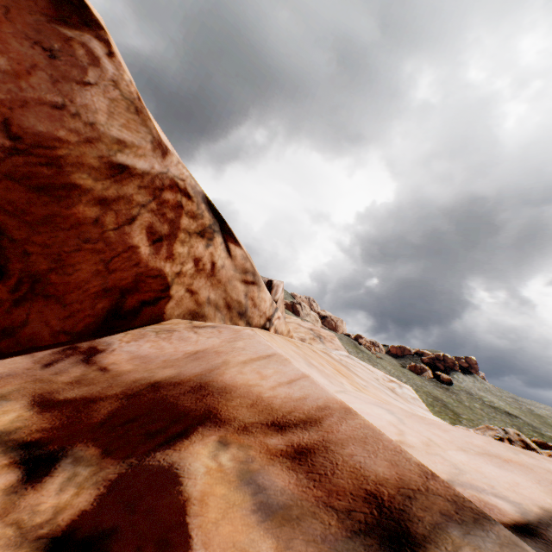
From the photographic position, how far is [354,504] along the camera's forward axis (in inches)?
62.8

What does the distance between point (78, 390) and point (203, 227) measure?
4870mm

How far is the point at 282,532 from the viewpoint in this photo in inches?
57.7

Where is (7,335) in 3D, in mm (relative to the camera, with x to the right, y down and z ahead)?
(-4894, 1092, 5027)

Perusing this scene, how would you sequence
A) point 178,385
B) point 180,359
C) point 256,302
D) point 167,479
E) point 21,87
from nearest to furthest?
point 167,479, point 178,385, point 180,359, point 21,87, point 256,302

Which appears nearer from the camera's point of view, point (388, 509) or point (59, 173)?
point (388, 509)

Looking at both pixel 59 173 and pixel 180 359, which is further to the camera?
pixel 59 173

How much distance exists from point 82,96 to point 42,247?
10.7 ft

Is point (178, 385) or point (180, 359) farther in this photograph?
point (180, 359)

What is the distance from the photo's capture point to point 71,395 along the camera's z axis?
11.2 feet

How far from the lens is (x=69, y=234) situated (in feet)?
17.6

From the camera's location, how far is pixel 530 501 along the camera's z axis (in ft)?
6.81

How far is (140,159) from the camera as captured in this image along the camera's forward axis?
6.20 meters

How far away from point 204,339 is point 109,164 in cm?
419

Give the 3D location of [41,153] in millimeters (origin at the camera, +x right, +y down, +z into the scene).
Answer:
(-4275, -2244, 5039)

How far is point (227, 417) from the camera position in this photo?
8.24 ft

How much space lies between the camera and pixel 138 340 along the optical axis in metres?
5.28

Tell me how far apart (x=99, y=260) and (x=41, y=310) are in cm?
135

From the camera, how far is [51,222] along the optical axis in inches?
204

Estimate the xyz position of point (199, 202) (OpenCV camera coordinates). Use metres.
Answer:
(-2.05, -1.98, 7.42)

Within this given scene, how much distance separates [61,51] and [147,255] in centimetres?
453

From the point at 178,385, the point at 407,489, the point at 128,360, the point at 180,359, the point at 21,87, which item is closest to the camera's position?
the point at 407,489

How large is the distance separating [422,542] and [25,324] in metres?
6.61
